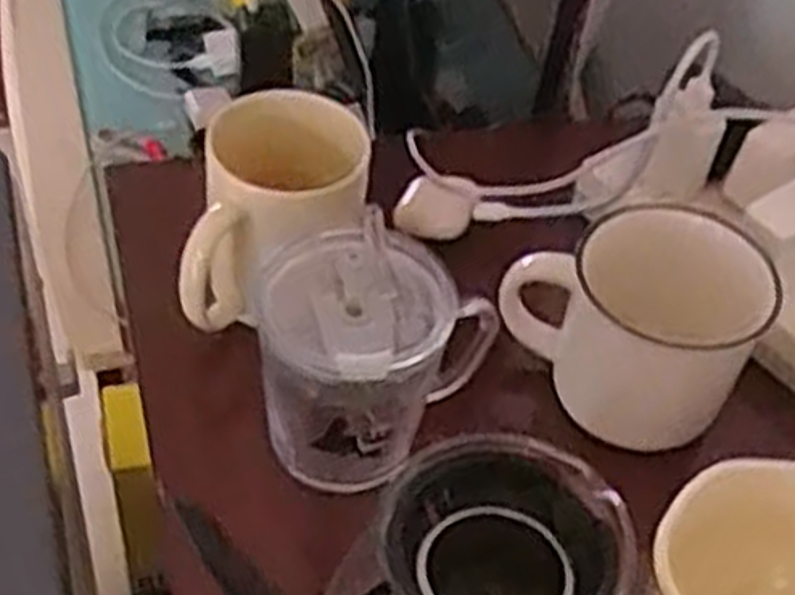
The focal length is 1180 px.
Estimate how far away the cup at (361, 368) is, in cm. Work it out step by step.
Edges: (440, 260), (279, 463)
Physical span: about 11.8 cm
Span in pixels = sqrt((440 - 279)^2 + (463 - 260)^2) = 259 px
Distance from the camera = focal length * physical span / span in pixels = 1180 * 11.8 / 259 = 53.8 cm
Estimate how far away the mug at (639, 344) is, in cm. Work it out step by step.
Edges: (556, 398), (766, 251)
Physical span: about 12.5 cm
Span in pixels = sqrt((766 - 556)^2 + (398 - 251)^2) = 256 px
Distance from the camera = focal length * physical span / span in pixels = 1180 * 12.5 / 256 = 57.6 cm
